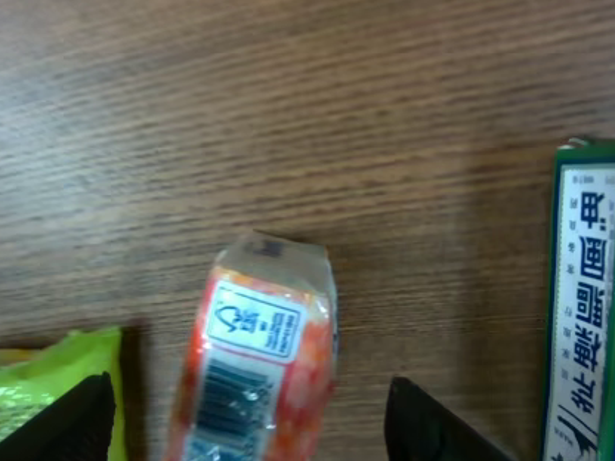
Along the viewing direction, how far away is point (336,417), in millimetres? Estimated at 148 mm.
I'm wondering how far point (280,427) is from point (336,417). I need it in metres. I'd say 0.059 m.
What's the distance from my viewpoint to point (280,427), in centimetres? I'd estimate 9.4 cm.
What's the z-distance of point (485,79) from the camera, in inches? It's roughly 5.2 in from the lens.
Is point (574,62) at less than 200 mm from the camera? yes
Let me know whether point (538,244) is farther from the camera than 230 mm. no
